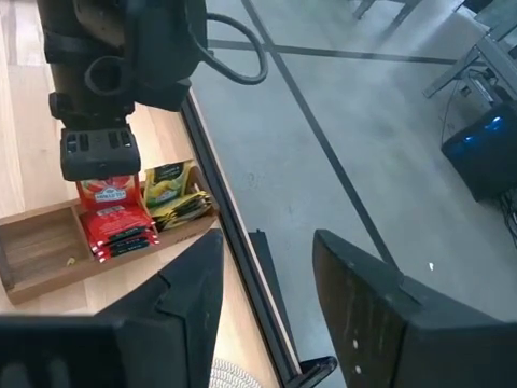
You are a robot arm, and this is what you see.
Find the left/right offset of the narrow wooden box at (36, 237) relative to the tips of the gripper.
A. 23.3 cm to the left
B. 23.3 cm to the right
A.
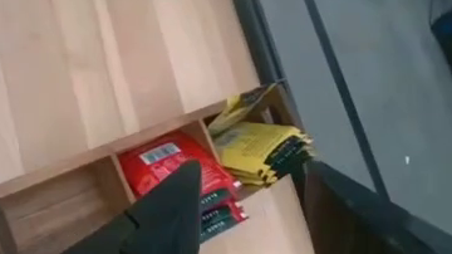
Find the left/right offset of the narrow wooden box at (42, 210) relative to the tips of the gripper.
A. 13.2 cm to the left
B. 13.2 cm to the right
A.
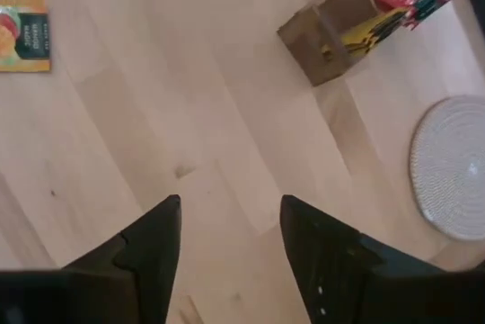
Find the left/right offset of the dark label relative to the tips of the gripper.
A. 17.5 cm to the left
B. 17.5 cm to the right
A.
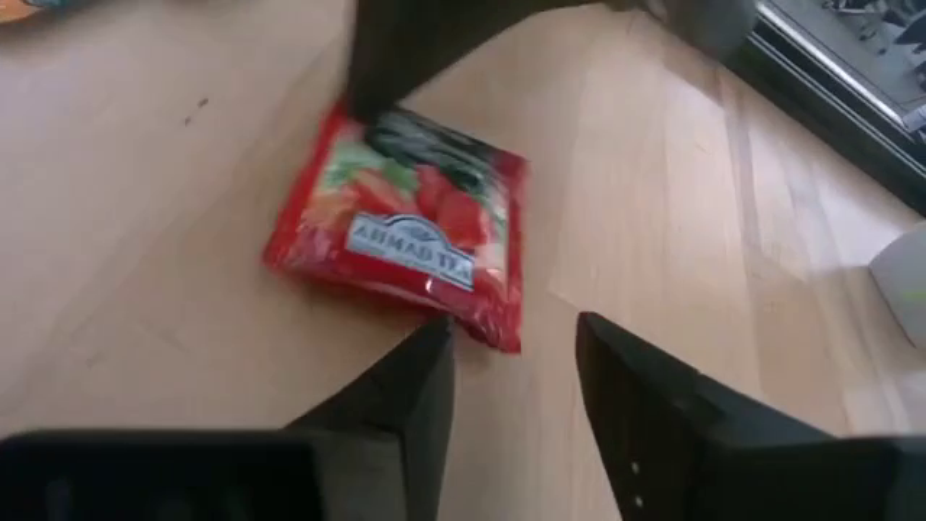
Find the left/right offset of the red sachet relative to the tips of the gripper.
A. 2.6 cm to the left
B. 2.6 cm to the right
A.
